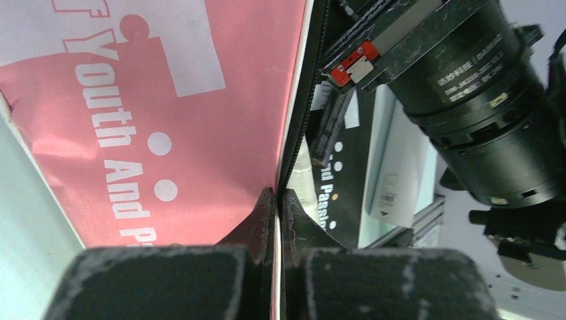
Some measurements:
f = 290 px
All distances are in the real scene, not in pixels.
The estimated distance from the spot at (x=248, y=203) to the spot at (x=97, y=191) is 88 millimetres.
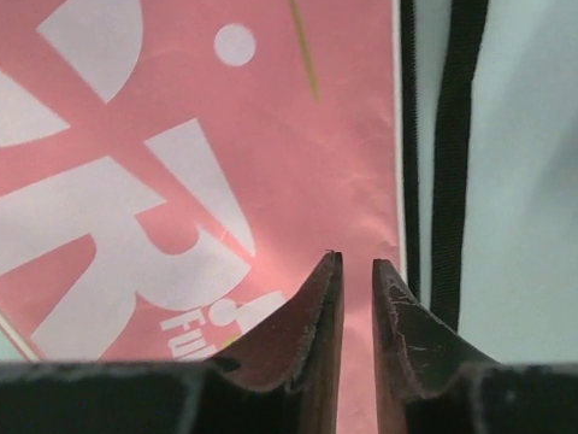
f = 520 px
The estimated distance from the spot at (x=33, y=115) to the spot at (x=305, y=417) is 191 millimetres.
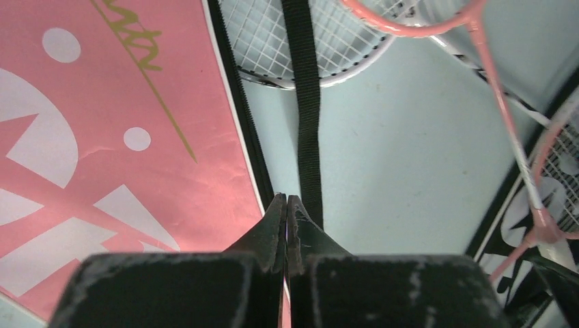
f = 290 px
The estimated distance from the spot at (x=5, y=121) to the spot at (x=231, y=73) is 137 millimetres.
